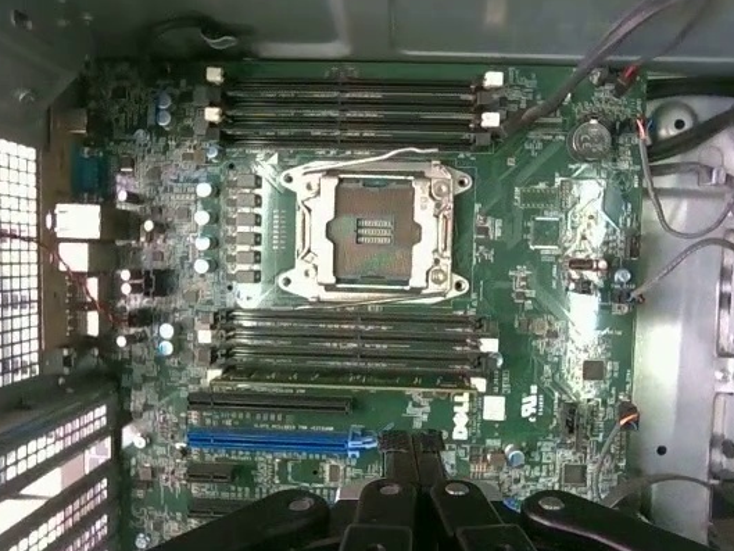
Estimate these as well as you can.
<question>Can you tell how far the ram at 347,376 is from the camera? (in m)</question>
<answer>Approximately 0.301 meters.</answer>
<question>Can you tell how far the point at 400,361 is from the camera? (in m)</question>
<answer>Approximately 0.297 meters.</answer>
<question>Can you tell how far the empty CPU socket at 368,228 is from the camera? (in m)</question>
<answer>Approximately 0.296 meters.</answer>
